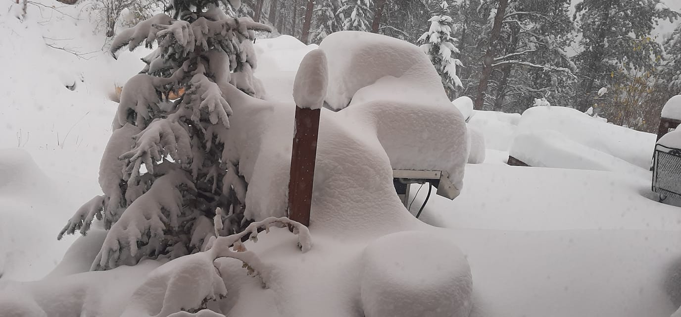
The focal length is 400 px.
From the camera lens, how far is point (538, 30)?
16938mm

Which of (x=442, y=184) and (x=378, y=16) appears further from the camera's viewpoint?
(x=378, y=16)

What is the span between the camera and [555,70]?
16750 millimetres

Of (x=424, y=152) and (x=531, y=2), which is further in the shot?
(x=531, y=2)

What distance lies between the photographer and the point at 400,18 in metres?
13.5

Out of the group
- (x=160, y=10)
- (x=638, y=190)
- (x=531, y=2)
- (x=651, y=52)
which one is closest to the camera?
(x=638, y=190)

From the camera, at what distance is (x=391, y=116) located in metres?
3.56

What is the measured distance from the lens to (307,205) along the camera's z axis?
2.49m

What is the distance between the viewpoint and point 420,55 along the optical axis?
4395 millimetres

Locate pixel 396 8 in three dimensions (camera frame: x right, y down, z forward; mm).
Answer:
(1864, -4967, 13258)

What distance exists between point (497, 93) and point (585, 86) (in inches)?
146

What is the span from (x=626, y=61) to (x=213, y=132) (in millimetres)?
13291

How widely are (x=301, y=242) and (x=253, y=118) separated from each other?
1.02 metres

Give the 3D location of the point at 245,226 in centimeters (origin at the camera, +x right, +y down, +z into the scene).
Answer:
(-67, 48, 283)

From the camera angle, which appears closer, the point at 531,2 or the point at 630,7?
the point at 630,7

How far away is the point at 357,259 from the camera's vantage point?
2152 mm

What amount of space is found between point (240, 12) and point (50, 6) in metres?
5.79

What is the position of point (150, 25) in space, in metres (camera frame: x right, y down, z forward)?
(-1.25, -0.88, 2.63)

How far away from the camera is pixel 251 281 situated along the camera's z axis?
216 cm

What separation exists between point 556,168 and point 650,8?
6399 mm

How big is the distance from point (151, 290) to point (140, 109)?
4.02 feet

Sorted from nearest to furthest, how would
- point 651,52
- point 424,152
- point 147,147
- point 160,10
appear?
point 147,147 → point 424,152 → point 651,52 → point 160,10

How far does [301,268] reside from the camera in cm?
216
